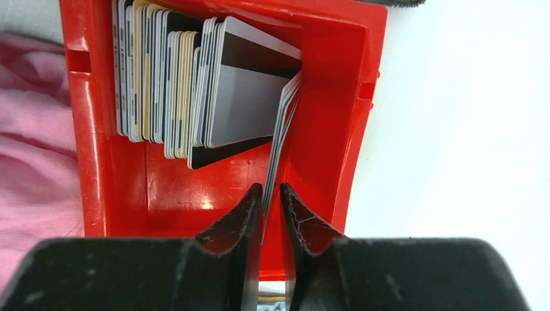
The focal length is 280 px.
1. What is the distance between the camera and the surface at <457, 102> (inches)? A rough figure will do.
around 9 inches
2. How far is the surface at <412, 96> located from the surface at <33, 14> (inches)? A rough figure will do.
around 10 inches
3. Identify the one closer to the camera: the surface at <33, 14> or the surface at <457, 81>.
the surface at <33, 14>
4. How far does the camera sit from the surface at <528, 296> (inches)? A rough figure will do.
around 14 inches
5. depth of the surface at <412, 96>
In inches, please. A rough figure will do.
around 9 inches
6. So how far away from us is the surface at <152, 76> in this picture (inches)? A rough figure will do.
around 4 inches
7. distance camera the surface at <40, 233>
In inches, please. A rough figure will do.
around 5 inches
